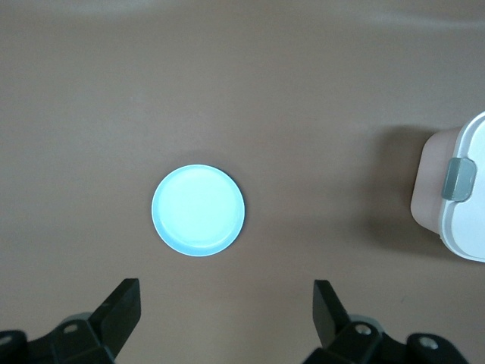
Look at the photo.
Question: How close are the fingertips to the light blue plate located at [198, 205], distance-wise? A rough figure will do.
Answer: 18 in

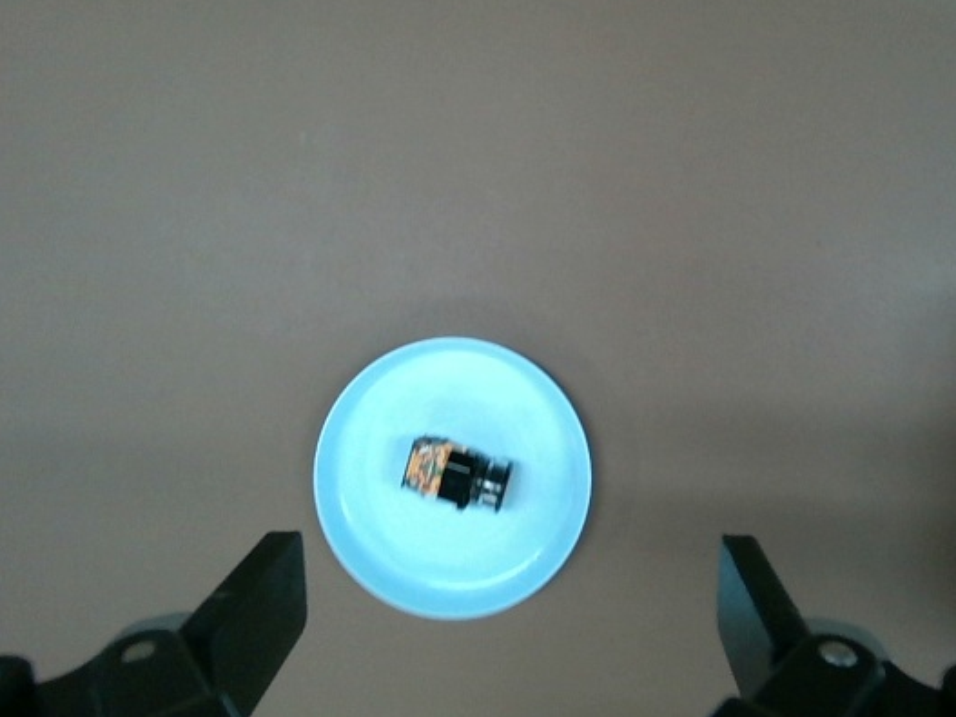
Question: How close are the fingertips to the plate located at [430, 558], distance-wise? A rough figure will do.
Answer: 14 in

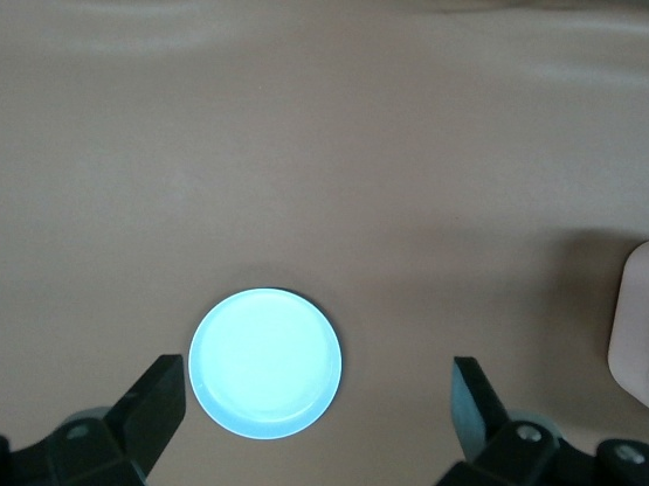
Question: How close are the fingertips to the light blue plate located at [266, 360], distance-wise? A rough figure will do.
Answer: 17 in

